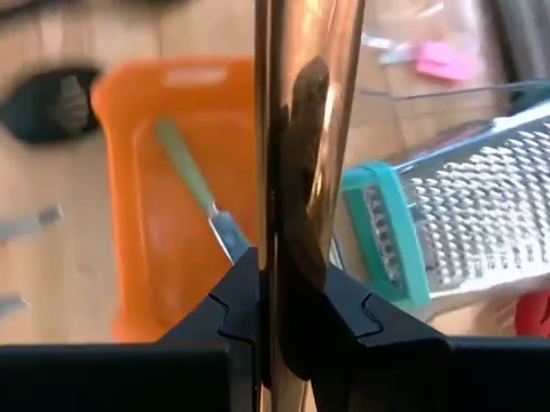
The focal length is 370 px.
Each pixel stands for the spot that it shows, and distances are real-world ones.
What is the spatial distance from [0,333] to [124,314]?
12.0cm

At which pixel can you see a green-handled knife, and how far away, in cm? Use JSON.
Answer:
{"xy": [190, 182], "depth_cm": 31.5}

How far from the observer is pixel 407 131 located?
1.217 ft

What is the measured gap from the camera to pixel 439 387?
4.1cm

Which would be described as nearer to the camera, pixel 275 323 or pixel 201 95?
pixel 275 323

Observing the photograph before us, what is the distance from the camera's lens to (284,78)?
6.4 centimetres

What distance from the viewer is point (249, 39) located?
0.346 m

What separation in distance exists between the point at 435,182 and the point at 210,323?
0.802ft

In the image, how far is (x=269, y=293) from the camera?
7.7 cm

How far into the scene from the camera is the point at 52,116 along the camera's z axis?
0.920 ft

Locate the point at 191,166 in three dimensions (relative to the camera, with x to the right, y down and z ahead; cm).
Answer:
(-7.2, -3.4, 31.6)

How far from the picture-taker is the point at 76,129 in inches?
11.17

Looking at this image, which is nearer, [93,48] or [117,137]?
[117,137]

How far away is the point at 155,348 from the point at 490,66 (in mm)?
461

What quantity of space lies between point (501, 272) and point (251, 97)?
0.229 meters

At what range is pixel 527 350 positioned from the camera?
3.7 cm

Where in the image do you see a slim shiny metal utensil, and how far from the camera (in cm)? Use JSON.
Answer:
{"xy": [298, 126], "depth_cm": 6.7}

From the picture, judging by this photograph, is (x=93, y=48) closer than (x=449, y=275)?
No

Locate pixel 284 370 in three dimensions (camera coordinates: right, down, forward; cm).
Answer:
(0.2, 3.7, 8.4)
